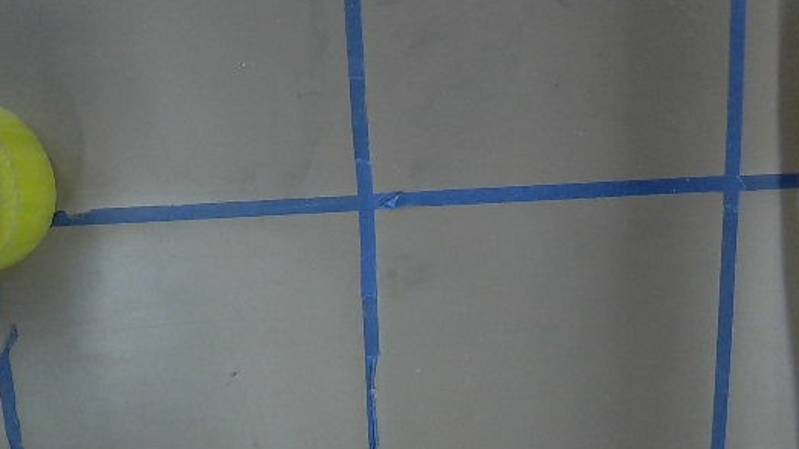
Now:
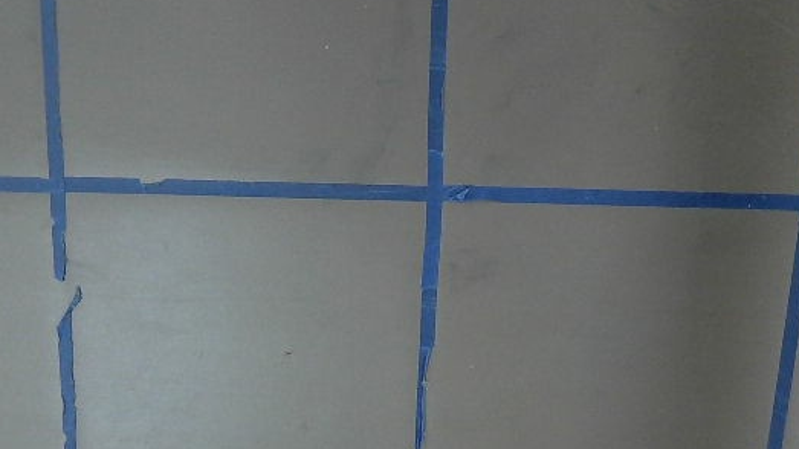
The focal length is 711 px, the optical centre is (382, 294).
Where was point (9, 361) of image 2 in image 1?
out of view
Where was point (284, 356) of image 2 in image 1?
[230, 377]
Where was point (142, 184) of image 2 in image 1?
[69, 216]
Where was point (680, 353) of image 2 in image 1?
[620, 340]
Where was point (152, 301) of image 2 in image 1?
[90, 333]
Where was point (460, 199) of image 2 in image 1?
[391, 206]
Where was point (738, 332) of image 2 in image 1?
[674, 314]
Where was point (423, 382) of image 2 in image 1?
[372, 390]
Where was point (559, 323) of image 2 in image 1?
[500, 320]
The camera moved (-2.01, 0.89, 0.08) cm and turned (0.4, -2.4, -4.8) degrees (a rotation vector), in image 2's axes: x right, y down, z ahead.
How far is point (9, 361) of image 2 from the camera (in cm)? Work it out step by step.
Same point in image 1: out of view, so can't triangulate
Depth by eye ~ 48.5 cm
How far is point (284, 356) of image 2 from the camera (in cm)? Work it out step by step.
Same point in image 1: (230, 377)
Lens distortion: small
Corrected for the turn = (230, 377) rotated by (-0.4, 2.4, 4.8) degrees = (254, 370)
Shift in x = 254 - 284 = -30 px
Pixels from centre = 254 - 382 = -128 px
Depth = (focal length * move right - pixels from centre * move ahead) / shift = (711 * (-2.01) - (-128) * 0.08) / (-30) = (-1429.11 - (-10.24)) / (-30) = -1418.87 / (-30) = 47.3 cm
